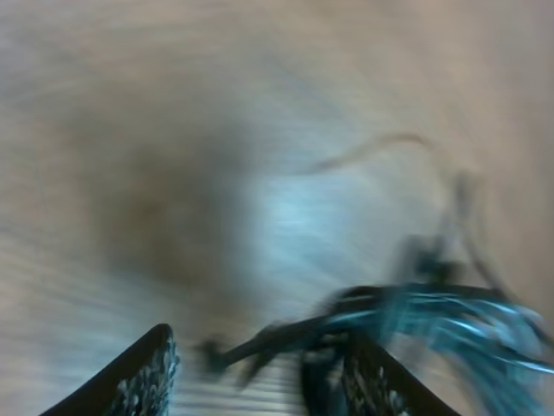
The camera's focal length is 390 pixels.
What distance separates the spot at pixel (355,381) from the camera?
3.4 in
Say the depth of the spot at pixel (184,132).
6.2 in
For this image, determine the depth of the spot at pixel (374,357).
3.0 in
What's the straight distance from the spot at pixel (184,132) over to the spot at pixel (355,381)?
4.5 in
